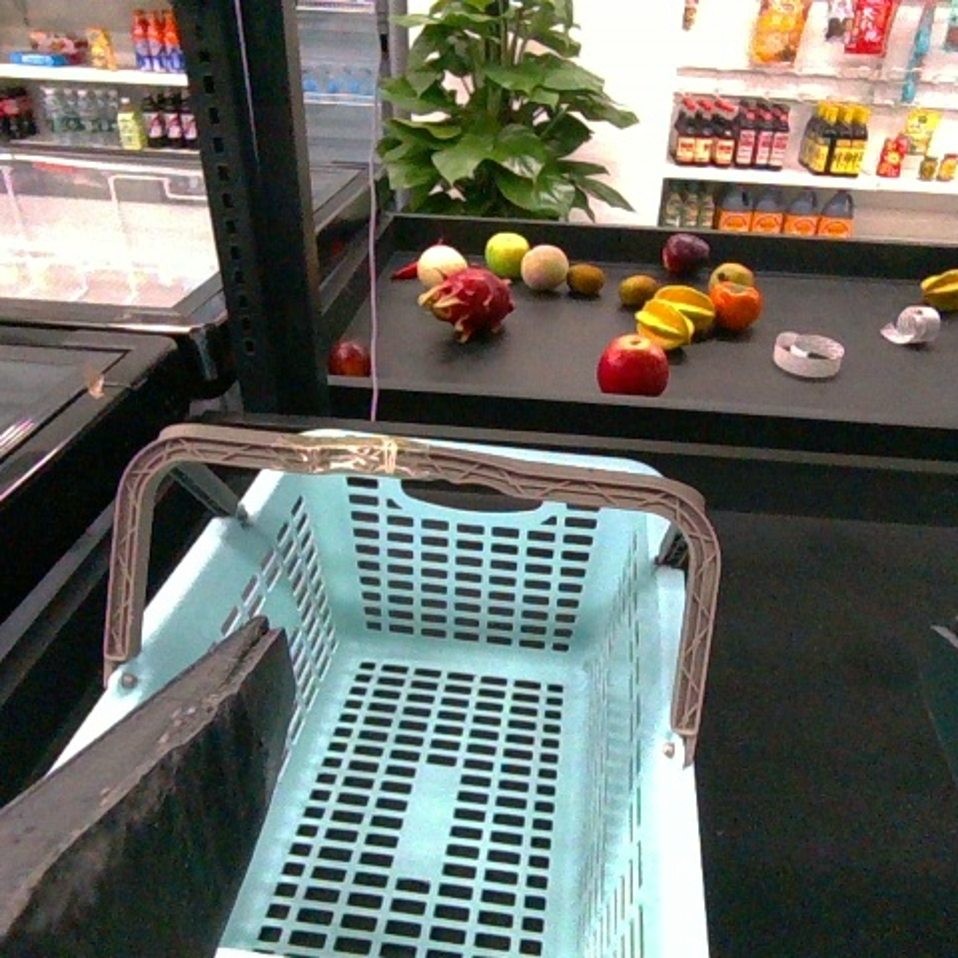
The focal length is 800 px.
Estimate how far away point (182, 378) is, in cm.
86.6
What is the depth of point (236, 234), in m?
0.784
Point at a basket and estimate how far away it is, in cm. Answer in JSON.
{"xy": [481, 797], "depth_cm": 57.2}
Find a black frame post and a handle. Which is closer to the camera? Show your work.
Black frame post: at (238, 44), depth ≈ 71.1 cm
Handle: at (186, 448), depth ≈ 38.6 cm
Compare the depths: 38.6 < 71.1
Answer: handle
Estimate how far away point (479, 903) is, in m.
0.506
